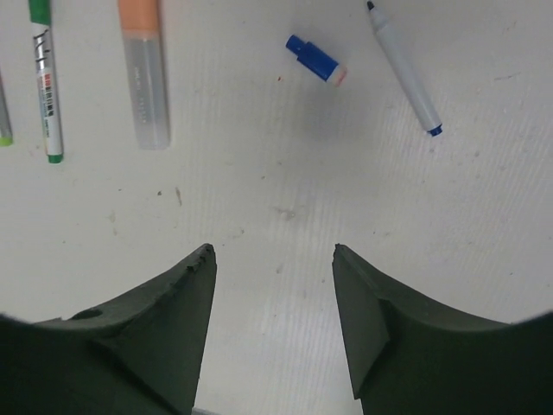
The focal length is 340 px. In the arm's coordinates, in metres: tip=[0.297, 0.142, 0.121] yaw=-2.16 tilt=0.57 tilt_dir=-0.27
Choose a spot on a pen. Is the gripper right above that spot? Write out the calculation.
Pen: at (386, 36)
Going straight down, the gripper lands at: (304, 189)
Gap right in the picture ~ 0.047 m
Gap up in the picture ~ 0.097 m
Picture right, in the arm's axes = (cos(yaw), sin(yaw)) = (cos(-2.16), sin(-2.16)) = (-0.556, -0.831)
Picture up, in the arm's axes = (-sin(yaw), cos(yaw)) = (0.831, -0.556)
Move = gap right * picture right + gap up * picture up = 0.047 * (-0.556, -0.831) + 0.097 * (0.831, -0.556) = (0.054, -0.093) m
Target = tip + move = (0.297, 0.142) + (0.054, -0.093) = (0.351, 0.049) m
Distance to move = sqrt(0.054**2 + (-0.093)**2) = 0.108 m
Lined up (within 0.02 m)? 0.108 >= 0.02, so no
